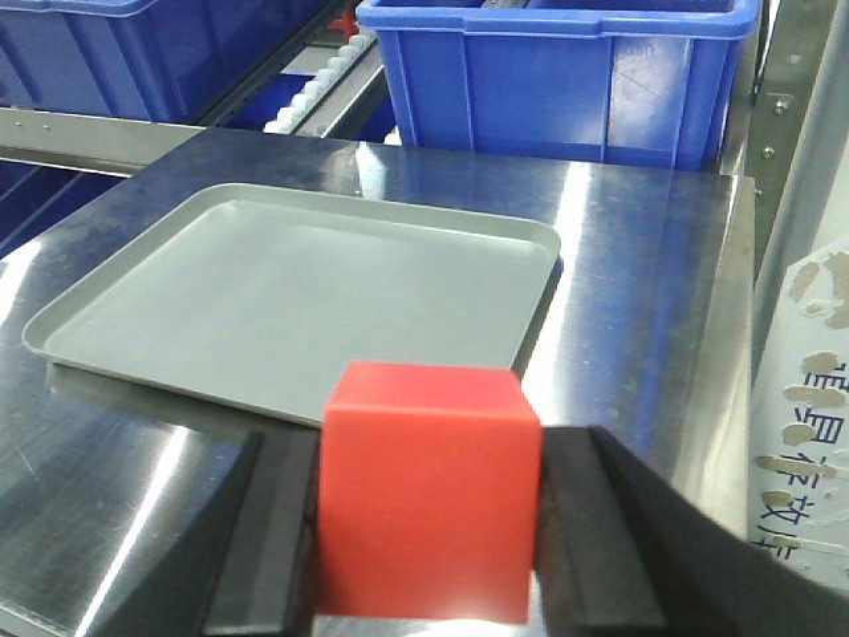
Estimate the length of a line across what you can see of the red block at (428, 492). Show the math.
True span ≈ 3.4 cm
Edges: (319, 487), (538, 497)
Span in the image = √((538 - 319)² + (497 - 487)²) = 219 px
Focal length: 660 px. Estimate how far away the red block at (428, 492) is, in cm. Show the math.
Distance from the camera = focal length × true span / span in the image = 660 × 3.4 / 219 = 10.2 cm
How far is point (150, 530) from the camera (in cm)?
35.5
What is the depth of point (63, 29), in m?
0.75
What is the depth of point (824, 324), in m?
0.85
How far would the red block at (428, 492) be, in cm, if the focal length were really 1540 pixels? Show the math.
Distance from the camera = focal length × true span / span in the image = 1540 × 3.4 / 219 = 23.9 cm
